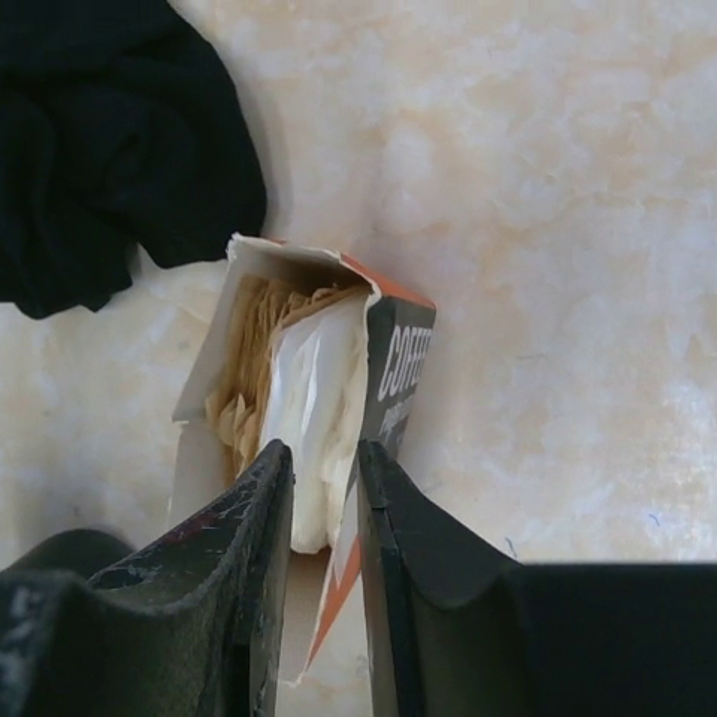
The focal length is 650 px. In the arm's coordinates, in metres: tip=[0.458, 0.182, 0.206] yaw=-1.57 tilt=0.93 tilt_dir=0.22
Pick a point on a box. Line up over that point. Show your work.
Box: pixel (398, 306)
Spot straight below the gripper: (434, 415)
Gap right in the image: about 0.003 m
Gap up in the image: about 0.041 m
Image right, in the arm's axes = (cos(yaw), sin(yaw)) = (cos(-1.57), sin(-1.57)) = (0.001, -1.000)
Image up, in the arm's axes = (-sin(yaw), cos(yaw)) = (1.000, 0.001)
Move = gap right * image right + gap up * image up = 0.003 * (0.001, -1.000) + 0.041 * (1.000, 0.001) = (0.041, -0.003) m
Goal = tip + move = (0.458, 0.182) + (0.041, -0.003) = (0.499, 0.179) m
Distance to move = sqrt(0.041^2 + (-0.003)^2) = 0.041 m
Lined up before moving (within 0.02 m)? 0.041 >= 0.02, so no
